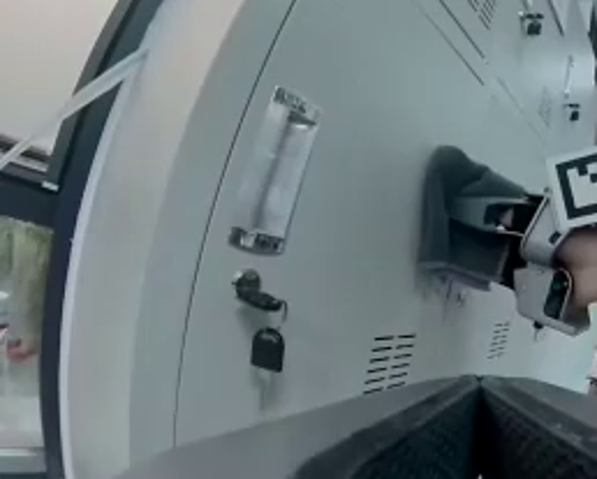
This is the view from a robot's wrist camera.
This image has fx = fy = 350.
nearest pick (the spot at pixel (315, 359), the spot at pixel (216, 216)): the spot at pixel (216, 216)
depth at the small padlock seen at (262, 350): 9.2 in
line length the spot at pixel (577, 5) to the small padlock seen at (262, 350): 36.9 in
